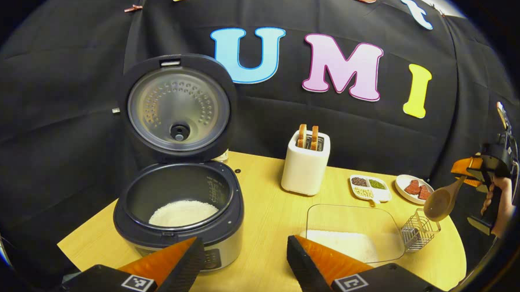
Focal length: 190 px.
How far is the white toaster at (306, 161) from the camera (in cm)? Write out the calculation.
Real span ~ 12.1 cm
Opposite edges: (285, 157), (326, 166)
Apparent span = sqrt((326 - 285)**2 + (166 - 157)**2) = 42 px
Depth = focal length * real span / apparent span = 190 * 12.1 / 42 = 54.7 cm
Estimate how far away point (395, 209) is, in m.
0.46
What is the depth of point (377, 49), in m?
0.52
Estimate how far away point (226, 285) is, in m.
0.27
